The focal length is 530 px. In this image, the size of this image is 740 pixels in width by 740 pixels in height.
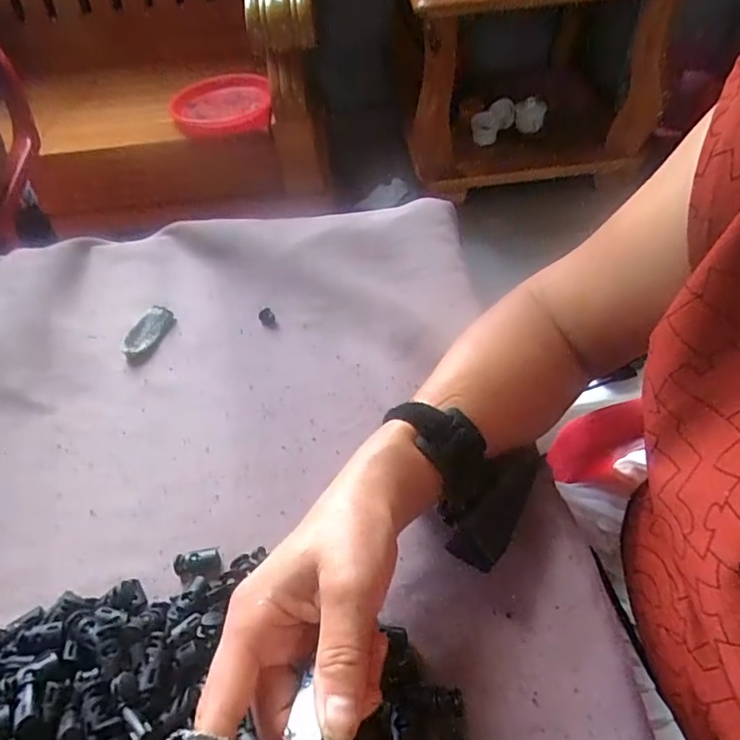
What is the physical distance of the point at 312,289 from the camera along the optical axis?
487 mm

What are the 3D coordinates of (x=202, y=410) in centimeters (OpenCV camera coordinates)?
(-13.4, 3.2, 42.5)

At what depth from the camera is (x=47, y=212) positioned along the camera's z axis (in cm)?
137.2

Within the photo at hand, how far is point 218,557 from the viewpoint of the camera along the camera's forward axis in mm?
344

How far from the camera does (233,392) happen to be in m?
0.437

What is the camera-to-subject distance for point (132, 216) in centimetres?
142.5

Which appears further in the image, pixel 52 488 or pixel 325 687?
pixel 52 488

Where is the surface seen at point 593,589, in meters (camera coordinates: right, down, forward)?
(0.134, 0.132, 0.319)

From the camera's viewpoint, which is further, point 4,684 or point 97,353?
point 97,353

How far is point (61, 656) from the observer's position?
0.292 meters

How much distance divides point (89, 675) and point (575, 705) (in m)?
0.262

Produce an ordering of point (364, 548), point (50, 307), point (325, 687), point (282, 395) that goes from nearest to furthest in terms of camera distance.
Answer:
point (325, 687)
point (364, 548)
point (282, 395)
point (50, 307)

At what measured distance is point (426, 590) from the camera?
0.326m

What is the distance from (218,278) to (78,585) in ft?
0.950

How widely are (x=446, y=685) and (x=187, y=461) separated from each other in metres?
0.232

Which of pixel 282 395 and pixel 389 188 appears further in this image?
pixel 389 188

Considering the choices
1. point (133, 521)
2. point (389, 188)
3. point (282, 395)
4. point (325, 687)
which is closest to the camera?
point (325, 687)

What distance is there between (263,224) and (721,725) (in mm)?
516

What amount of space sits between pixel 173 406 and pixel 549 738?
336mm

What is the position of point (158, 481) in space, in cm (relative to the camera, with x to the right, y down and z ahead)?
(-15.4, 8.1, 38.7)

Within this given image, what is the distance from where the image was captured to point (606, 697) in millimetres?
284

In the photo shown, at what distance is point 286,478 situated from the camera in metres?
0.381

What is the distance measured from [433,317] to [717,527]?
11.11 inches
